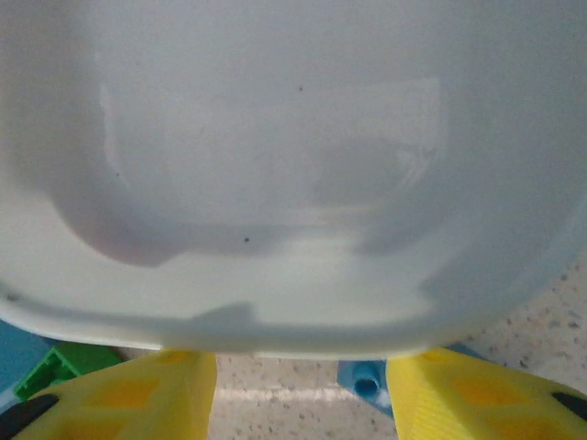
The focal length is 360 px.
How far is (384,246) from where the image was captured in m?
0.134

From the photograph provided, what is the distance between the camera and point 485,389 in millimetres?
70

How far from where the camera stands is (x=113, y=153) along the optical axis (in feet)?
0.478

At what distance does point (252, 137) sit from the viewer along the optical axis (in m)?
0.138

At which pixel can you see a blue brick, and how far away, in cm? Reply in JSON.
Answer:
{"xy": [366, 378], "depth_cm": 12.0}

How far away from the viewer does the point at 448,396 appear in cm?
6.2

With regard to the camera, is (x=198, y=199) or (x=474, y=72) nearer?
(x=474, y=72)

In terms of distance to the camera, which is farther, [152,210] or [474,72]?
[152,210]

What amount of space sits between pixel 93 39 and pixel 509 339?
19.5 cm

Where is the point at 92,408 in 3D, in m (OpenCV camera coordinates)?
(-0.034, 0.031, 0.060)

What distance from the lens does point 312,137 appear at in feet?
0.439

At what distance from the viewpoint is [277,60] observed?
0.431ft

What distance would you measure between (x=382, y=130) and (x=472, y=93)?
0.033m

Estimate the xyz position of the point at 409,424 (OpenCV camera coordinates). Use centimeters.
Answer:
(2.5, 4.4, 7.7)

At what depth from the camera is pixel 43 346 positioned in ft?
0.494

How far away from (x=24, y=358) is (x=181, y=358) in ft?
0.374

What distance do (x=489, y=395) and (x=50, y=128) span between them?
15.9cm
